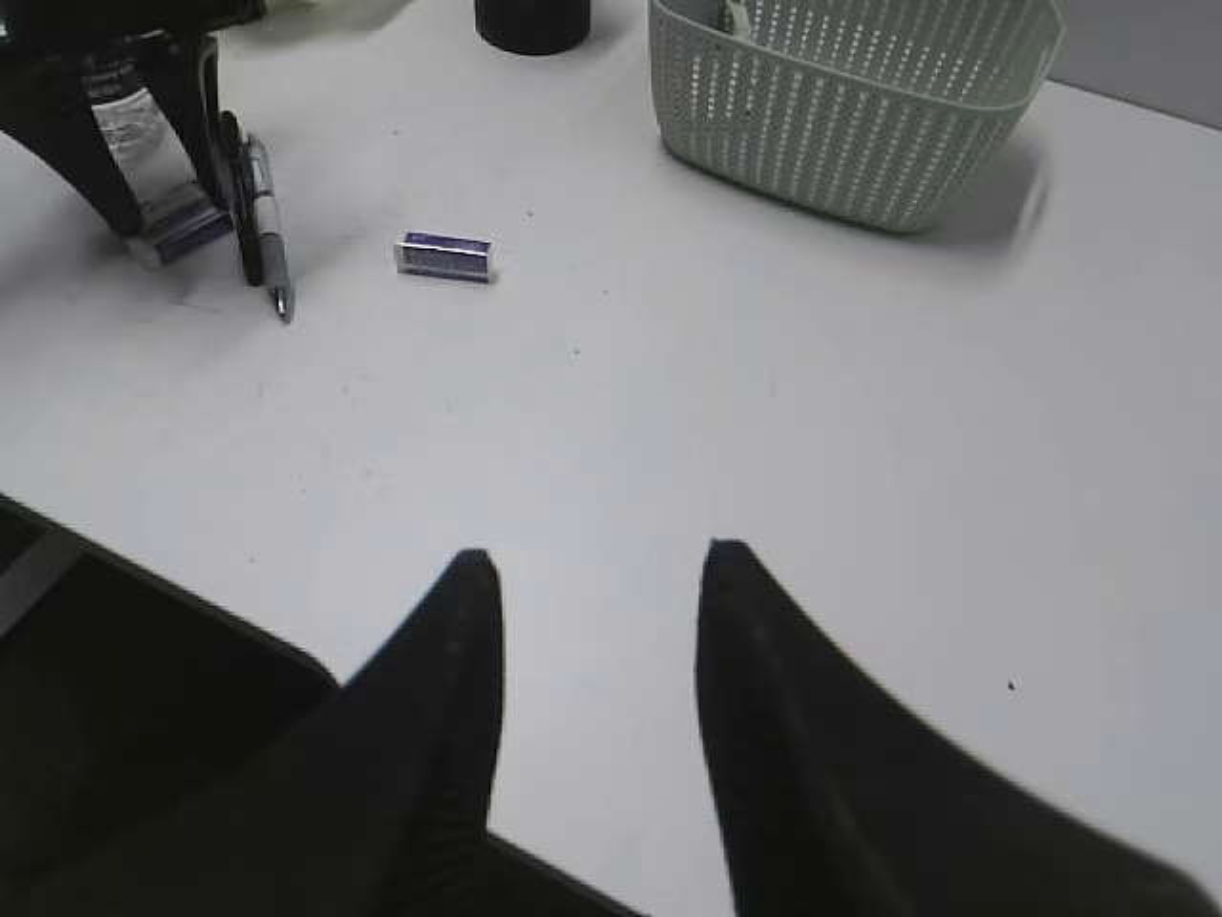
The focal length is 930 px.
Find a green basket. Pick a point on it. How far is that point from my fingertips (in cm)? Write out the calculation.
Where the fingertips would meet: at (605, 620), depth ≈ 12.1 cm
Green basket: at (860, 96), depth ≈ 44.6 cm
Ahead = object depth − fingertip depth = 44.6 − 12.1 = 32.5 cm
Right of the fingertips ≈ 11.7 cm
Down from the fingertips ≈ -18.0 cm
Distance = √(ahead² + right² + down²) = √(32.5² + 11.7² + (-18.0)²) = 39.0 cm
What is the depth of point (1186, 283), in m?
0.496
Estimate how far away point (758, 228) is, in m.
0.507
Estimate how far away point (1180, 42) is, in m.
0.576
